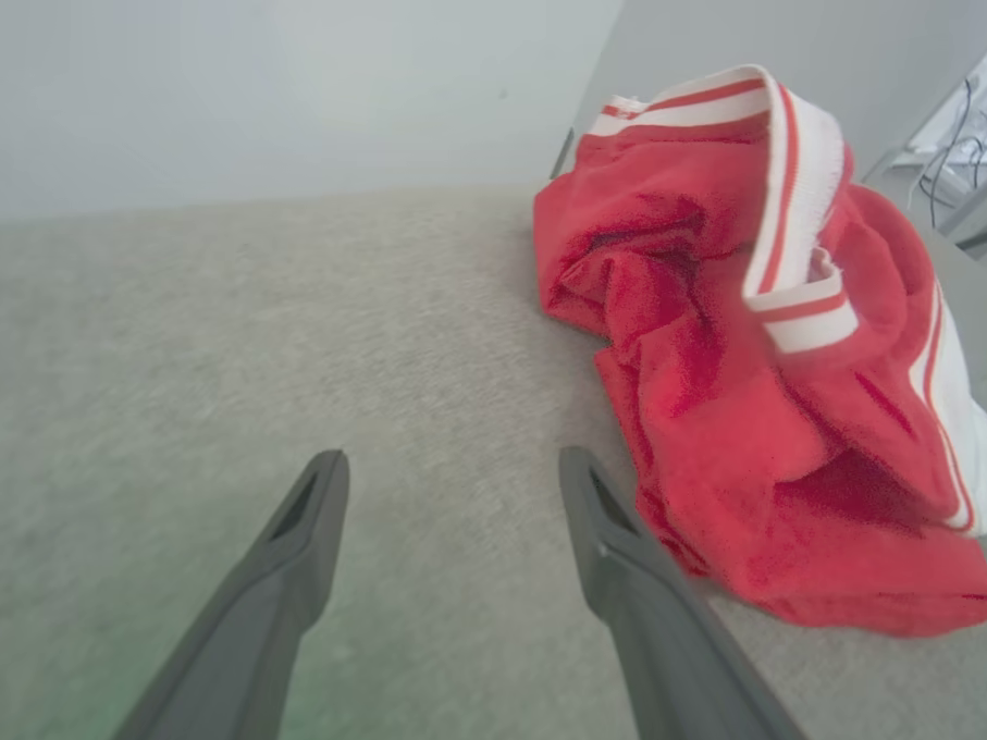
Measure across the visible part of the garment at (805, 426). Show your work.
True size: about 21.1 cm
Opposite edges: (650, 102), (905, 635)
Size in the image = sqrt((905 - 650)^2 + (635 - 102)^2) = 591 px
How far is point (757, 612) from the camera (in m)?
0.171
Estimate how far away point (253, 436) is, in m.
0.172
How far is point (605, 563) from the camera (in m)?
0.079
